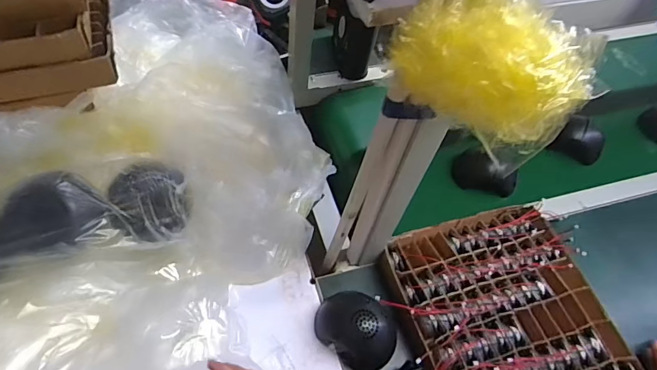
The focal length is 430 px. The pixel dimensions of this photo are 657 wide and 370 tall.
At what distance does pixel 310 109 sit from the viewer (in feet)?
3.500

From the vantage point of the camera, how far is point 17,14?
54.1 centimetres

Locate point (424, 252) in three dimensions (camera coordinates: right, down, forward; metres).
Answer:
(0.168, 0.118, 0.770)

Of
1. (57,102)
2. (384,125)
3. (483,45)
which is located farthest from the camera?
(57,102)

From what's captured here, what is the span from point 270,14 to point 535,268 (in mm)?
788

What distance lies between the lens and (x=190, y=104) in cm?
73.3

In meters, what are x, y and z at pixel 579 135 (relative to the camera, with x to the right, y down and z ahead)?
(0.540, -0.108, 0.961)

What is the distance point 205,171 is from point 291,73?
364mm

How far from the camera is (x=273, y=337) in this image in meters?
0.687

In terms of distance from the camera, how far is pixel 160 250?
0.630 meters

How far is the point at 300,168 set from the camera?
2.630 feet

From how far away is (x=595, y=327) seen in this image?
724 mm

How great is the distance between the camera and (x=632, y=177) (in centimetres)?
103.1

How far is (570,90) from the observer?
30.3 centimetres

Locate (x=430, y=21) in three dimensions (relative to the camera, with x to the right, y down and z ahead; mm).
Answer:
(76, -122, 322)

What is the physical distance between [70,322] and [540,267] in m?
0.742

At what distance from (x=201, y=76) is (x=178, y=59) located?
0.169 feet

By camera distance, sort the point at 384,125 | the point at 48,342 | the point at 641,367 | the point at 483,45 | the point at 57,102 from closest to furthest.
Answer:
the point at 483,45
the point at 384,125
the point at 48,342
the point at 57,102
the point at 641,367

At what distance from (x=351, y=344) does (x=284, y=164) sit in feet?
1.075

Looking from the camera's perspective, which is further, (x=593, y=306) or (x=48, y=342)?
(x=593, y=306)

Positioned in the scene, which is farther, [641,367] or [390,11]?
[641,367]

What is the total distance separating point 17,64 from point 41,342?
373 millimetres

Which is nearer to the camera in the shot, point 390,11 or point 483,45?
point 483,45
